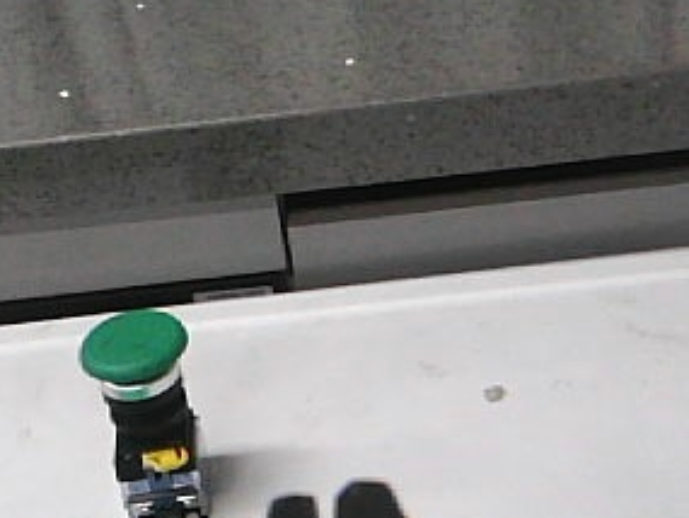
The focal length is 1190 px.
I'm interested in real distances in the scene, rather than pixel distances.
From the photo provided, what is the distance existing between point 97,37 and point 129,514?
28.5 cm

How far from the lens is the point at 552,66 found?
53.2cm

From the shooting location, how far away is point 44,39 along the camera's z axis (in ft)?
2.08

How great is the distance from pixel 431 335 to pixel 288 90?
0.13 meters

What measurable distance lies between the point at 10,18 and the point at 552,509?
16.56 inches

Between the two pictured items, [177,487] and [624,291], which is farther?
[624,291]

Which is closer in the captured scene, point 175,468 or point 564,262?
point 175,468

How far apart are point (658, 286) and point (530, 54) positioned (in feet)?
0.40

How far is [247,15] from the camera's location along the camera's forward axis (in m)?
0.63

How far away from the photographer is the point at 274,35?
60.4cm

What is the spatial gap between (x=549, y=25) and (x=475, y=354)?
16.6 cm

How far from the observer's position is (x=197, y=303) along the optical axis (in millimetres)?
585

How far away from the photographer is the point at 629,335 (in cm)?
52.3

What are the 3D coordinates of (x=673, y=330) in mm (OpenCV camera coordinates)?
(143, 31, 522)

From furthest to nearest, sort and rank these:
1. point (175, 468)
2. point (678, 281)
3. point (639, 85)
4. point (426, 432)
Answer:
1. point (678, 281)
2. point (639, 85)
3. point (426, 432)
4. point (175, 468)

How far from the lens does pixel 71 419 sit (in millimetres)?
516

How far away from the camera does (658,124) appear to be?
52.8cm

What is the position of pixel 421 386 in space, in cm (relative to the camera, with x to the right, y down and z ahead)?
(3.3, 5.4, 50.8)

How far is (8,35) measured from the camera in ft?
2.13

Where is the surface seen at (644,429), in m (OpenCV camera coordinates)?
(0.118, 0.067, 0.472)

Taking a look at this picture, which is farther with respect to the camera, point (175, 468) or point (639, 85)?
point (639, 85)

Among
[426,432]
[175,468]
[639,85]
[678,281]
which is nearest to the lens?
[175,468]

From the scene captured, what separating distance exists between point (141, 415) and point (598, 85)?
0.24 metres
